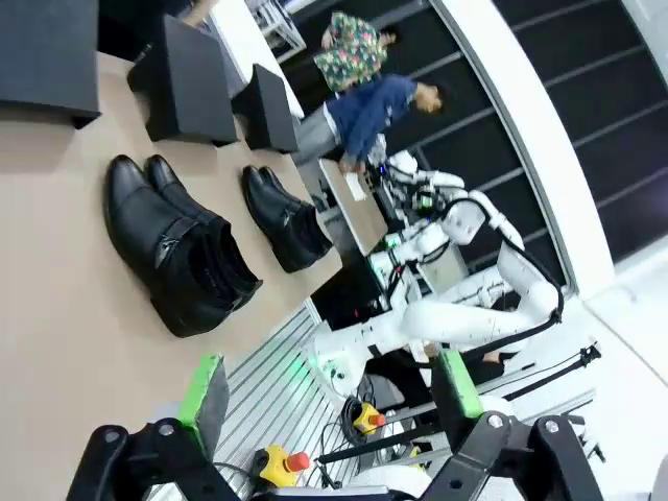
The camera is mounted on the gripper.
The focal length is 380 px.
Between the surface at (510, 461) and the surface at (661, 237), which is at greater depth?
1: the surface at (661, 237)
2: the surface at (510, 461)
Answer: 1
Between the surface at (348, 453) and the surface at (592, 375), which is at greater depth?
1: the surface at (592, 375)
2: the surface at (348, 453)
Answer: 1
Between the surface at (31, 367) and the surface at (396, 49), which is at greater depth?
1: the surface at (396, 49)
2: the surface at (31, 367)
Answer: 1
For this image, determine the depth of the surface at (404, 288).
1: 2.7 metres
2: 1.7 metres
3: 1.1 metres
Answer: 1
